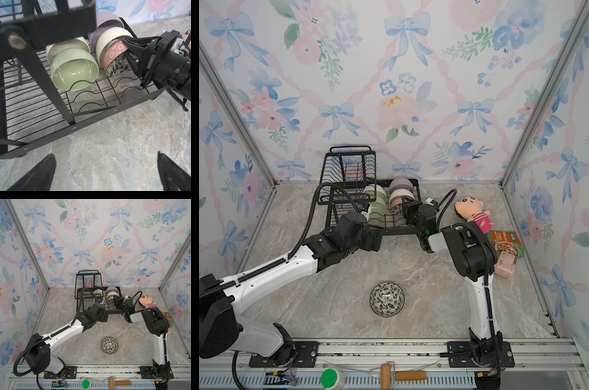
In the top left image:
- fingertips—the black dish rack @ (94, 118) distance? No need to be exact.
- 14 cm, roughly.
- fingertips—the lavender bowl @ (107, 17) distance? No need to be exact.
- 31 cm, roughly.
